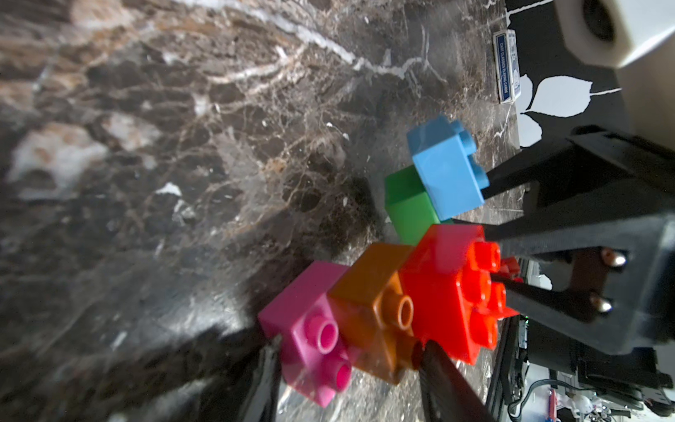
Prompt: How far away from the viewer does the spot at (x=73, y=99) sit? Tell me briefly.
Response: The depth is 6.3cm.

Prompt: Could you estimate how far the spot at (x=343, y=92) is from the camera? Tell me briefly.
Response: About 13.4cm.

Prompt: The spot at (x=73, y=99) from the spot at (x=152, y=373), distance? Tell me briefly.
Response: 6.6cm or so.

